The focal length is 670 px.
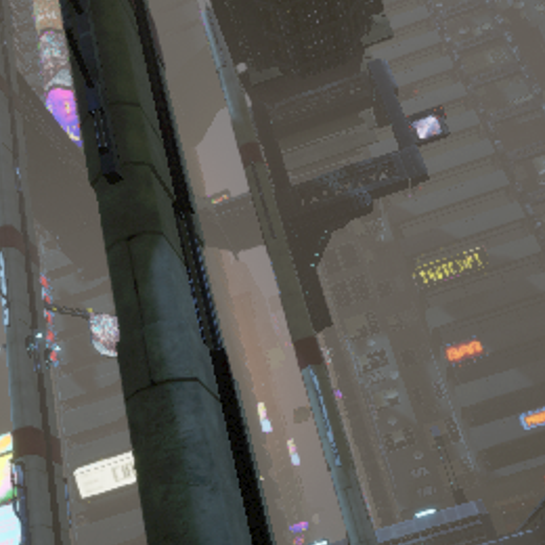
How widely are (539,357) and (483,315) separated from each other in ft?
15.6

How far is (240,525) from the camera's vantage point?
6102 millimetres

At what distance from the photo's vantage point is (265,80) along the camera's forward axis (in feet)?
86.3

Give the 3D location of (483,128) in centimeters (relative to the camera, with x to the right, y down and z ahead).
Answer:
(1752, -1151, 5634)

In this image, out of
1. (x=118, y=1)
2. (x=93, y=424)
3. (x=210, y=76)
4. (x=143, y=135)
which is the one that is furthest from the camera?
(x=210, y=76)

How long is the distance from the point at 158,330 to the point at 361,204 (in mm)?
20693

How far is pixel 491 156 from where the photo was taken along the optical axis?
169 feet

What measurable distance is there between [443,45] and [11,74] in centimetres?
3955

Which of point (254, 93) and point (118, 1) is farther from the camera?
point (254, 93)

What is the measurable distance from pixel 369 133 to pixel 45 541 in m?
28.3

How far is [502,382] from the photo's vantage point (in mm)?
42899

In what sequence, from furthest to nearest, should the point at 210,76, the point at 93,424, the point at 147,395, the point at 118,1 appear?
the point at 210,76 → the point at 93,424 → the point at 118,1 → the point at 147,395

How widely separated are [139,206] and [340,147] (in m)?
34.0

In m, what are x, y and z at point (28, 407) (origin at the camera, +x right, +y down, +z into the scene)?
(-8.89, 5.07, 24.63)

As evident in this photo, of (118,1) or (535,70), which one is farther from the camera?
(535,70)

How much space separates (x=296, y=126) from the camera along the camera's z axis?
32380 millimetres

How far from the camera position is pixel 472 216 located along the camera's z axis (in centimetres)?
4917

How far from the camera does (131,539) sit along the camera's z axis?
45.8 metres

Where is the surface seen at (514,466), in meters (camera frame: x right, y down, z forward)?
(15.27, 12.27, 40.22)

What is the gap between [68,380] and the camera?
174ft

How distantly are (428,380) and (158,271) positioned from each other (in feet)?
140

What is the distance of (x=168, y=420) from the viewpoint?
615 cm

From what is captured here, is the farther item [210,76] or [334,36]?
[210,76]
